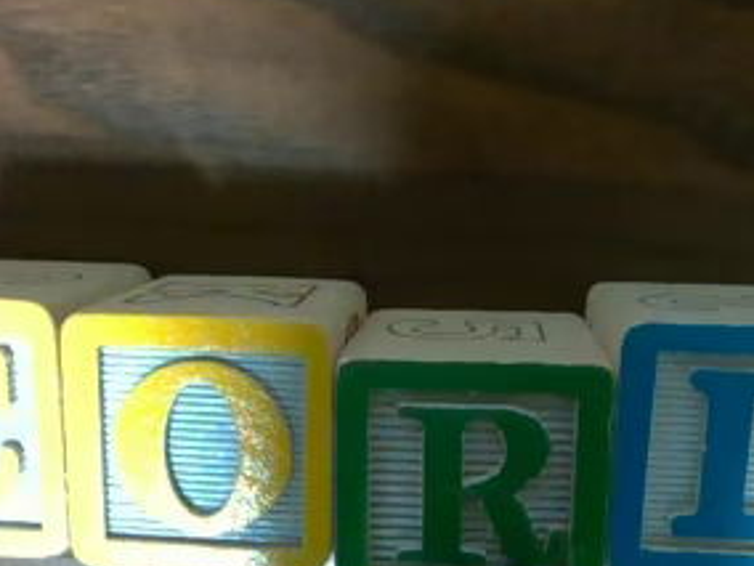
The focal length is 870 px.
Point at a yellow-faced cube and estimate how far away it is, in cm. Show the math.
Pixel: (195, 357)
Edges: (67, 420), (330, 428)
Size in pixels = √((330 − 67)² + (428 − 420)²) = 263 px
Actual size ≈ 2.9 cm
Depth = focal length × actual size / size in pixels = 870 × 2.9 / 263 = 9.6 cm
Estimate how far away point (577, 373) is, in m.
0.09
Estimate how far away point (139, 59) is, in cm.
11.6
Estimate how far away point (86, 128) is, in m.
0.12
